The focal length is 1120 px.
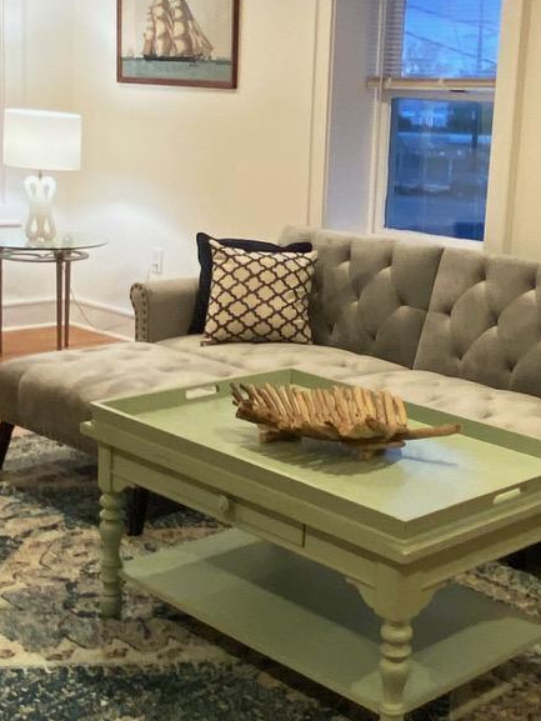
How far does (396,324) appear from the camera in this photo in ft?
13.1

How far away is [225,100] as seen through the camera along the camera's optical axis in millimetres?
5220

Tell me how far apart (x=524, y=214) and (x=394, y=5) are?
1.25 meters

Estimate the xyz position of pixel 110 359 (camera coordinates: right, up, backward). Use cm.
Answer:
(-52, 1, -372)

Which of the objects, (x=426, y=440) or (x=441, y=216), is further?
(x=441, y=216)

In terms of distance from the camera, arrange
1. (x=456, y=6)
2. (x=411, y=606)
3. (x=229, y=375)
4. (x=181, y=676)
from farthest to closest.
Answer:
1. (x=456, y=6)
2. (x=229, y=375)
3. (x=181, y=676)
4. (x=411, y=606)

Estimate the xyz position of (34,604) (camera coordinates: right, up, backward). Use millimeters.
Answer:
(-584, -607, -2883)

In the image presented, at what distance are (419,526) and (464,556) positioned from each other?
0.51 ft

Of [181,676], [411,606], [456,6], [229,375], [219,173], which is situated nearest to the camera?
[411,606]

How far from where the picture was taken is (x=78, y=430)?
344 centimetres

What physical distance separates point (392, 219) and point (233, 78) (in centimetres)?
101

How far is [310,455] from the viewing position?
8.10 feet

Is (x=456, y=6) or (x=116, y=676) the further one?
(x=456, y=6)

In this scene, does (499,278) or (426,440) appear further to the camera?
(499,278)

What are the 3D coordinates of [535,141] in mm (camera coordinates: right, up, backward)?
(968, 800, -3986)

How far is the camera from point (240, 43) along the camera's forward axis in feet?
16.7

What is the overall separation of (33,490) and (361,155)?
2.15 metres

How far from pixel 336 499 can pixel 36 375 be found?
64.5 inches

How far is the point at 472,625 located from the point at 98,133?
13.6ft

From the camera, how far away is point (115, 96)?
5.82 metres

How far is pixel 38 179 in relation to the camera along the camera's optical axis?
5.48 metres

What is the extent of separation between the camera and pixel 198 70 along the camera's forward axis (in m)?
5.32

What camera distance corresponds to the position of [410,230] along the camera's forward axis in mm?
4845
